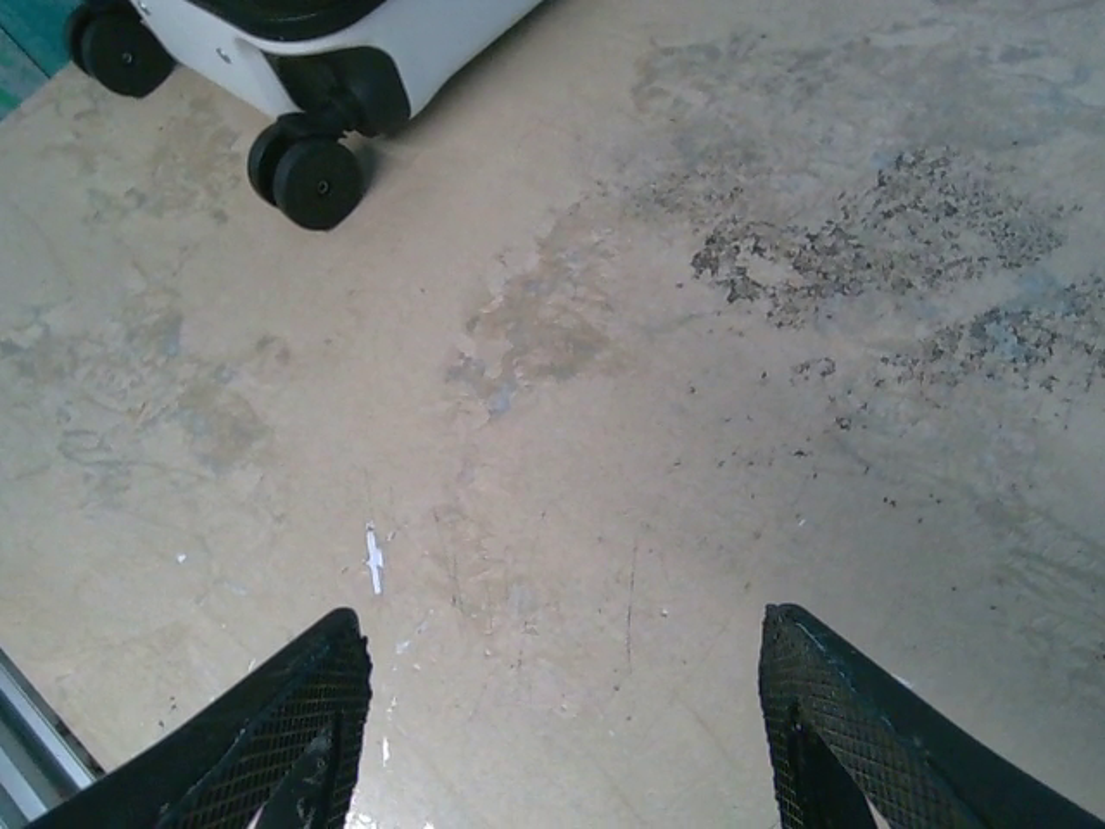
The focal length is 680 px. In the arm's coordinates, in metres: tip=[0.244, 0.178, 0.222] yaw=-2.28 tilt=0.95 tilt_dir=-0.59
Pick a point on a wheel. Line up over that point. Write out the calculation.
Wheel: pixel (316, 182)
Going straight down, the gripper lands at: (647, 709)
Error right in the image ≈ -0.181 m
Error up in the image ≈ 0.294 m
Image right, in the arm's axes = (cos(yaw), sin(yaw)) = (cos(-2.28), sin(-2.28)) = (-0.651, -0.759)
Image up, in the arm's axes = (-sin(yaw), cos(yaw)) = (0.759, -0.651)
Move = error right * image right + error up * image up = -0.181 * (-0.651, -0.759) + 0.294 * (0.759, -0.651) = (0.341, -0.054) m
Target = tip + move = (0.244, 0.178) + (0.341, -0.054) = (0.585, 0.124) m
Distance to move = sqrt(0.341^2 + (-0.054)^2) = 0.345 m
Lined up before the move (within 0.02 m)? 0.345 >= 0.02, so no
